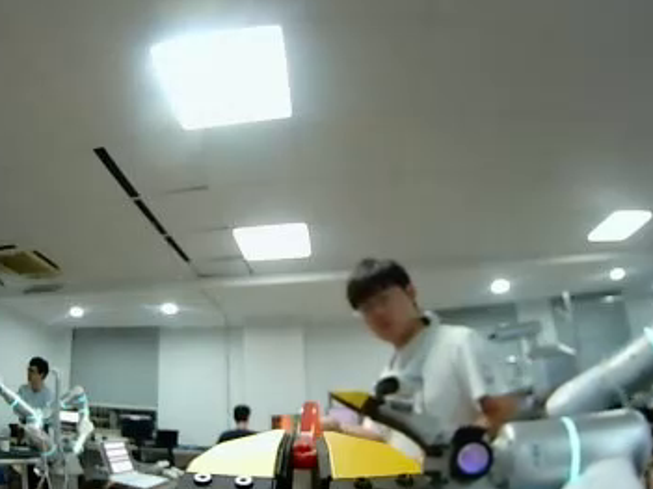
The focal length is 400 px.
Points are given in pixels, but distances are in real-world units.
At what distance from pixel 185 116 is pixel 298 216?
136.6cm

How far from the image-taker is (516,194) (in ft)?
9.600

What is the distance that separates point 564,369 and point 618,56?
6.129 ft

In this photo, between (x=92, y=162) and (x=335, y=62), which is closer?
(x=335, y=62)

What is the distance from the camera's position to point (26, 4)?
1.062 meters

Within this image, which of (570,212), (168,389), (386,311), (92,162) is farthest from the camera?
(168,389)

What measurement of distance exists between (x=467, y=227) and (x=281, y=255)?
5.608 feet

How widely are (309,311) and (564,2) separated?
4378mm

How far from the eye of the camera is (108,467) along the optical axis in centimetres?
180.6

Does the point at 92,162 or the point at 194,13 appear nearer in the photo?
the point at 194,13

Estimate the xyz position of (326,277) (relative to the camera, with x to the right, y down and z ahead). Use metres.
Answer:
(0.001, 0.344, 4.042)

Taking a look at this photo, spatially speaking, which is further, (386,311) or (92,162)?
(92,162)

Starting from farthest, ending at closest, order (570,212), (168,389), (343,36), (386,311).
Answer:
(168,389), (570,212), (343,36), (386,311)

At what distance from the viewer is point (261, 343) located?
493.3 cm

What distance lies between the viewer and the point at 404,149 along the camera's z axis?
93.81 inches

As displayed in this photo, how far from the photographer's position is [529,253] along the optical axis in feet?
13.321

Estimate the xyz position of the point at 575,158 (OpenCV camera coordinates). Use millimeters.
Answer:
(1855, -656, 2470)

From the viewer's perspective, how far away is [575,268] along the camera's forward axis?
436.8 cm

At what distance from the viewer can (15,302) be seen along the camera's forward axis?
3.981m

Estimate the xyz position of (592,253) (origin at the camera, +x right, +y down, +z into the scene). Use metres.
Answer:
(3.393, 0.074, 4.207)

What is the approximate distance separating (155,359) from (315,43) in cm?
463.1

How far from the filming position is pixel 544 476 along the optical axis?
31.7 centimetres

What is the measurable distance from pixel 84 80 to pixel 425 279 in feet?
12.287
